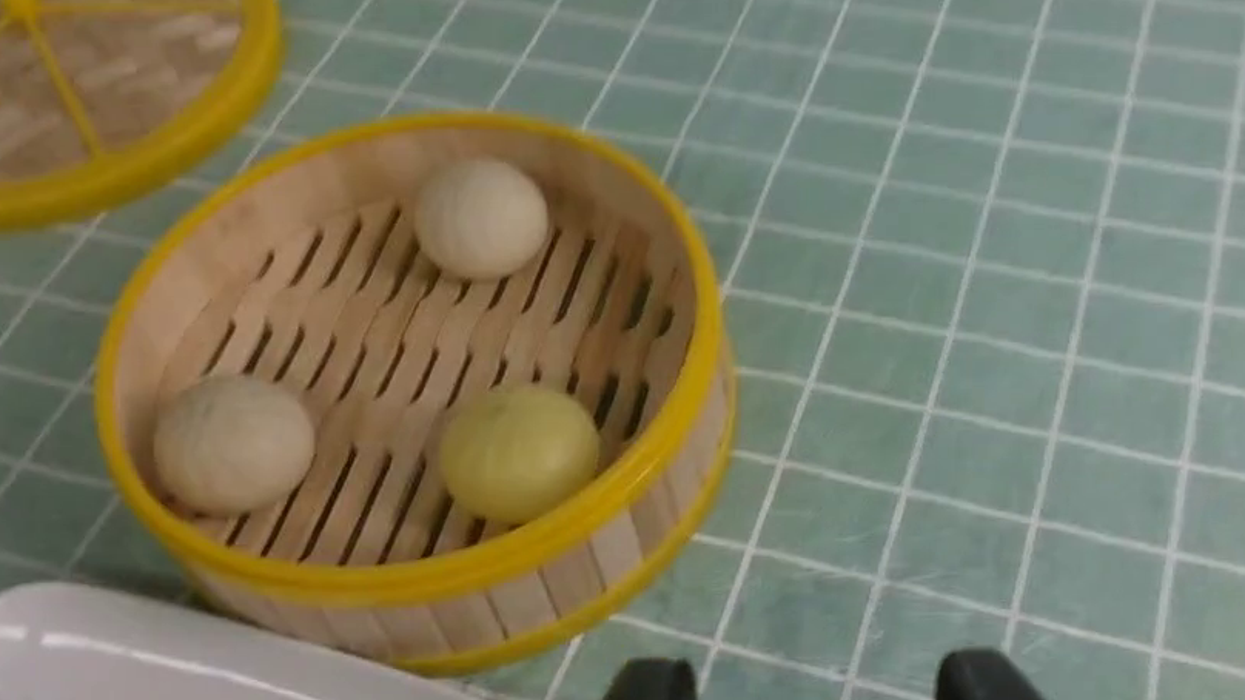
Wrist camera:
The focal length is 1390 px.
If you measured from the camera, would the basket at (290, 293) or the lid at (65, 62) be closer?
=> The basket
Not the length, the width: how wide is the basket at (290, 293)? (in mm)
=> 216 mm
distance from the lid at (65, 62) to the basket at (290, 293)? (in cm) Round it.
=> 21 cm
